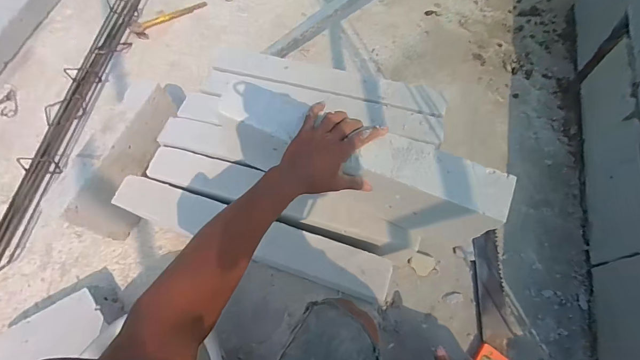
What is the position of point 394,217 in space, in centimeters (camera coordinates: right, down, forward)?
(13.7, 6.8, 58.6)

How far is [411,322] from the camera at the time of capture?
765mm

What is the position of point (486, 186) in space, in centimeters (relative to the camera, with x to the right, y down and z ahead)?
(23.6, 1.0, 44.9)

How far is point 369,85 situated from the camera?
79.1cm

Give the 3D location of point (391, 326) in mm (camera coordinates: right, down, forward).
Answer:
(172, 348, 763)

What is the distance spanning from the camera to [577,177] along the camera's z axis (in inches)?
37.07

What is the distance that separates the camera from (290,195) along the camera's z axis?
1.454 ft

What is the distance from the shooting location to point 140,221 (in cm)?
88.7

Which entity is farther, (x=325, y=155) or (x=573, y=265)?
(x=573, y=265)

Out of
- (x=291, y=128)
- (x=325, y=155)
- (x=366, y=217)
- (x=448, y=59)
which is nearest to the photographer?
(x=325, y=155)

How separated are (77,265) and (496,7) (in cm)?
166.0

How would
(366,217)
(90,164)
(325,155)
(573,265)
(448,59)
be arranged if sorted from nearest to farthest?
(325,155) < (366,217) < (90,164) < (573,265) < (448,59)

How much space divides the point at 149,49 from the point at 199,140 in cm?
69.8

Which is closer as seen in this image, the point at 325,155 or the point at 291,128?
the point at 325,155

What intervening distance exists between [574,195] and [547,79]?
42.6 centimetres

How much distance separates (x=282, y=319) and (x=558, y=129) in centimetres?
98.7

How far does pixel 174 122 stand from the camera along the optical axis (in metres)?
0.767

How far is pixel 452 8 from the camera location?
49.63 inches

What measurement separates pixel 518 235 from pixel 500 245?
65 mm

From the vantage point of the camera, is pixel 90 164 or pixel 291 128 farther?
pixel 90 164

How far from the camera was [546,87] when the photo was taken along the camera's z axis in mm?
1046

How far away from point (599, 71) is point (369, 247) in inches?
36.93

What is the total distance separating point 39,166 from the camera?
0.978 m
